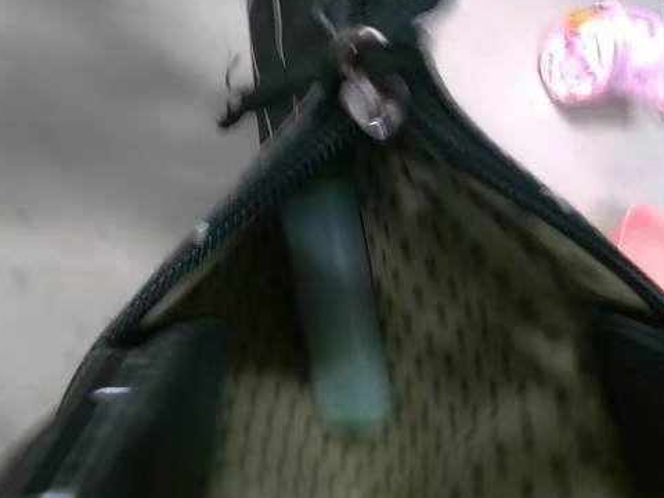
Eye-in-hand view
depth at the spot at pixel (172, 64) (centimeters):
20
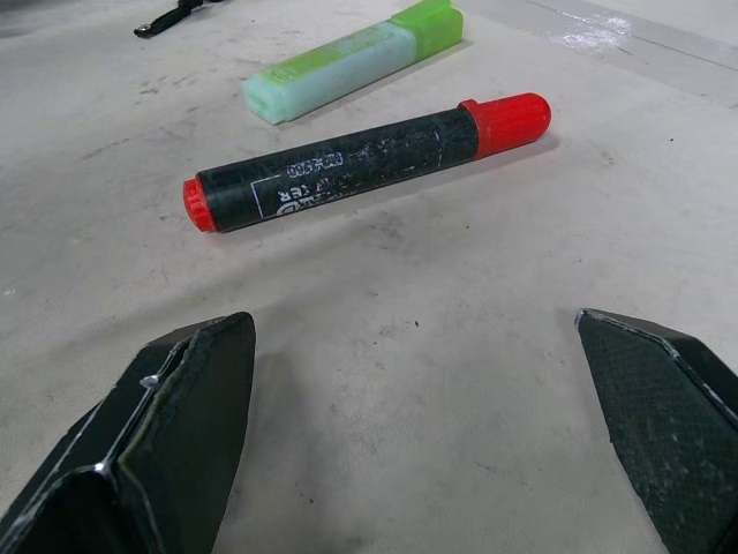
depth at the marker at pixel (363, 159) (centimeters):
13
